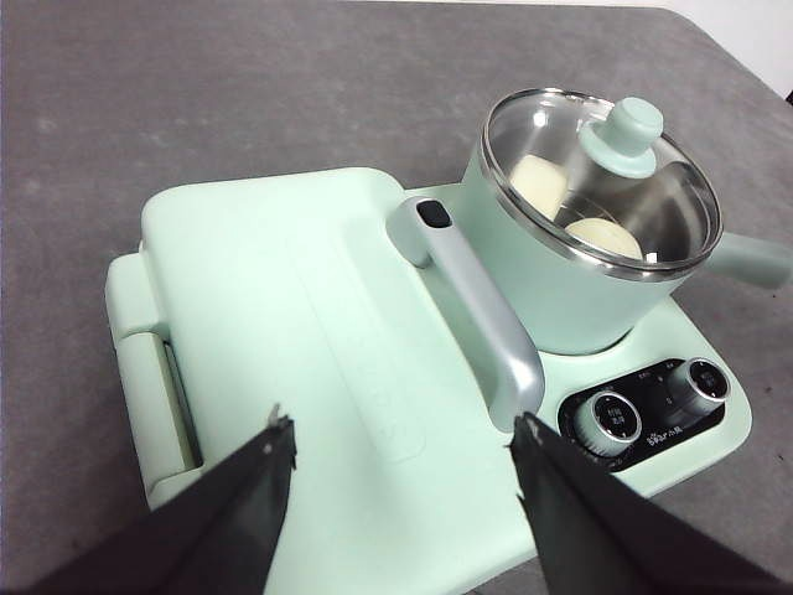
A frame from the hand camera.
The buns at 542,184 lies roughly 10.4 in from the fingertips.
